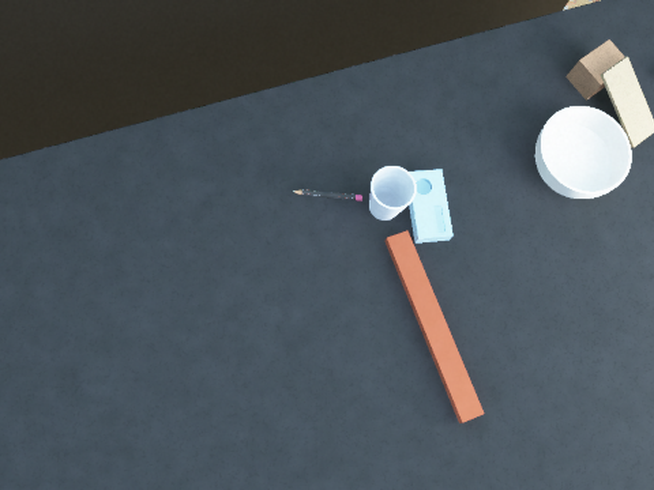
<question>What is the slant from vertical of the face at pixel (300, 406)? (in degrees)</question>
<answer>90</answer>
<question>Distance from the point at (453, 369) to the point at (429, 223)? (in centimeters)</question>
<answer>21.6</answer>
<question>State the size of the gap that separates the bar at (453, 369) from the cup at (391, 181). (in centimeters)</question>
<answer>2.7</answer>
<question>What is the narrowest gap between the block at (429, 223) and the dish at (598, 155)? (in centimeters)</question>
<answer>15.4</answer>
